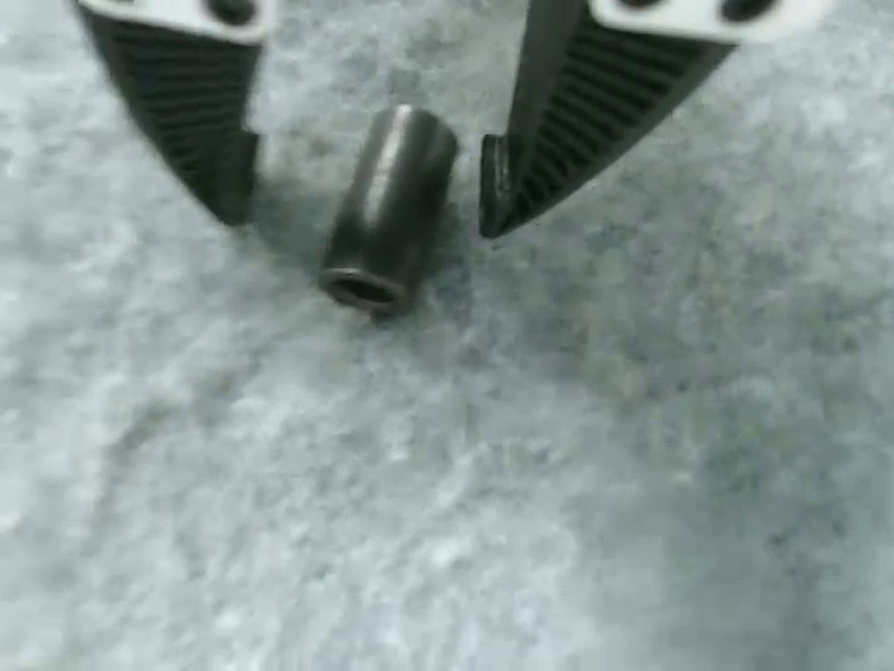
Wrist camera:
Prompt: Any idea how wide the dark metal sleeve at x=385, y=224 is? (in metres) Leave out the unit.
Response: 0.018

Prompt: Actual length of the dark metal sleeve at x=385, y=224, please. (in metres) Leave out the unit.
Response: 0.038

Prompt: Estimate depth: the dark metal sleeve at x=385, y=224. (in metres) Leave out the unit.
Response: 0.109

